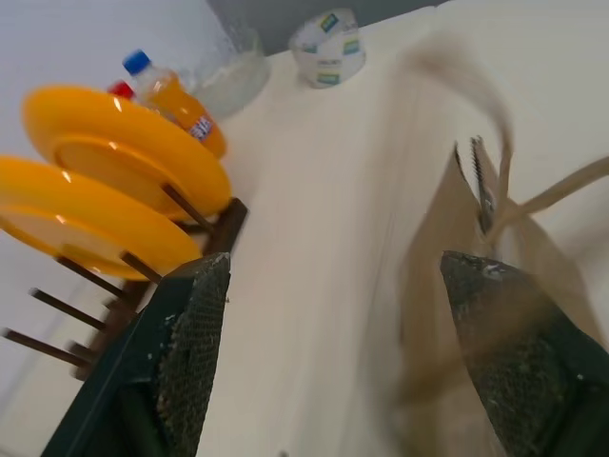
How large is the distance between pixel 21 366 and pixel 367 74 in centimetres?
53.3

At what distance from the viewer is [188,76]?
61.4 cm

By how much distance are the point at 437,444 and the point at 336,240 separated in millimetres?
174

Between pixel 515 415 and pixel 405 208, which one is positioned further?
pixel 405 208

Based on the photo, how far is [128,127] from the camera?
0.28m

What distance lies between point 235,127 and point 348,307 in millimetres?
360

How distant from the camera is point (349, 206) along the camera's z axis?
35.2cm

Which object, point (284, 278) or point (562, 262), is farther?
point (284, 278)

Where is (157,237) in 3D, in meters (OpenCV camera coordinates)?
(-0.110, 0.005, 0.281)

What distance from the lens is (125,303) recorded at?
1.258 ft

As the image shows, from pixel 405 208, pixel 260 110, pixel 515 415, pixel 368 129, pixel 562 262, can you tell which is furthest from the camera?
pixel 260 110

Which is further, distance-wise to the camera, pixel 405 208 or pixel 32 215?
pixel 405 208

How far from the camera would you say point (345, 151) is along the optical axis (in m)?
0.40

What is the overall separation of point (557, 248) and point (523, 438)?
8.28 inches

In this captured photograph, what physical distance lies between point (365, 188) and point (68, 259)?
281 mm

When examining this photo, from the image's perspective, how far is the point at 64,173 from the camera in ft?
0.79

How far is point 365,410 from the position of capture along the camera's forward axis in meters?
0.23

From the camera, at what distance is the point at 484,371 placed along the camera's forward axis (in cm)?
7.9

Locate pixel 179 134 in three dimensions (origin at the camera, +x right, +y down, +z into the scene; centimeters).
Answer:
(-9.7, -7.5, 29.0)

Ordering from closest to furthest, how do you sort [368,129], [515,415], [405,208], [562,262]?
[515,415] → [562,262] → [405,208] → [368,129]

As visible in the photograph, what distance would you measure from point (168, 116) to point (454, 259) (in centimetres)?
40.6

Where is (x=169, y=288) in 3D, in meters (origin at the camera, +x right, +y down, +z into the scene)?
(-0.027, 0.012, 0.076)

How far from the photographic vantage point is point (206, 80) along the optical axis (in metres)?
0.61
